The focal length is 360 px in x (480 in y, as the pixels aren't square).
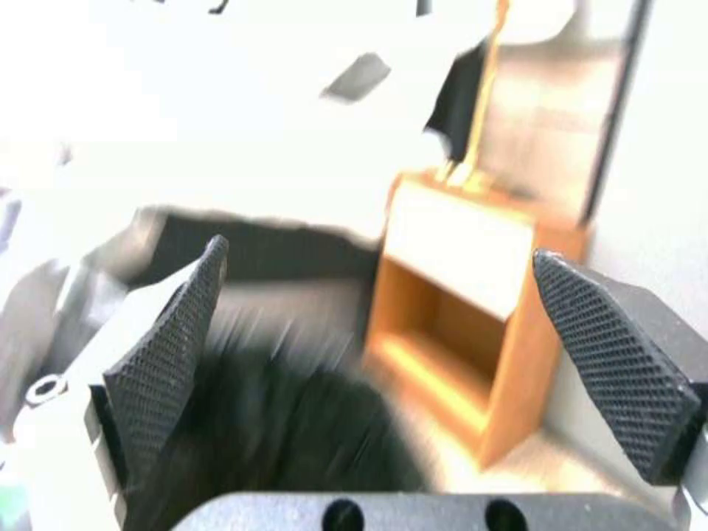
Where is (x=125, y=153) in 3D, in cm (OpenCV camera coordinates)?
(-36.5, -14.2, 57.3)

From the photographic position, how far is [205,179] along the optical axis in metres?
0.664

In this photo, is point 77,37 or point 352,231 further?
point 352,231

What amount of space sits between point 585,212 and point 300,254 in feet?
2.335

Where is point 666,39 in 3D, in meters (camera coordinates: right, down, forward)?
(0.675, -0.375, 0.762)

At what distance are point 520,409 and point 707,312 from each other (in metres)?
0.397

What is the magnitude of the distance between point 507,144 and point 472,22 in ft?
0.900

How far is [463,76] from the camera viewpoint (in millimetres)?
1097

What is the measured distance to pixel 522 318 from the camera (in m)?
0.730

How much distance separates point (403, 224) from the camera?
0.930 metres

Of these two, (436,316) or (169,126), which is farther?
(436,316)

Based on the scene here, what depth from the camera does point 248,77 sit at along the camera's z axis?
65.2 centimetres

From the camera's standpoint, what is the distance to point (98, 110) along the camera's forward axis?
0.520 meters

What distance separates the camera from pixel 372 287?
3.463 feet

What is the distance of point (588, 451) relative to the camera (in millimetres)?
898

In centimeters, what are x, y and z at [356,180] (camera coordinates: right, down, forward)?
(0.8, -16.6, 88.4)

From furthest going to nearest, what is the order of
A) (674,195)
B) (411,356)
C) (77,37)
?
(411,356)
(674,195)
(77,37)

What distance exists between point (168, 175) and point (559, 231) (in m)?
0.768

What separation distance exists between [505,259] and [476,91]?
52.4cm

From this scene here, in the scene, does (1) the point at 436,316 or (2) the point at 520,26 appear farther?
(1) the point at 436,316

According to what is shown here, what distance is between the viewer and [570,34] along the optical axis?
89.4cm

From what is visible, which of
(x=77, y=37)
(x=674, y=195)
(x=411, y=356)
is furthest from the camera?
(x=411, y=356)

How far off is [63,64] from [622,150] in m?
1.072
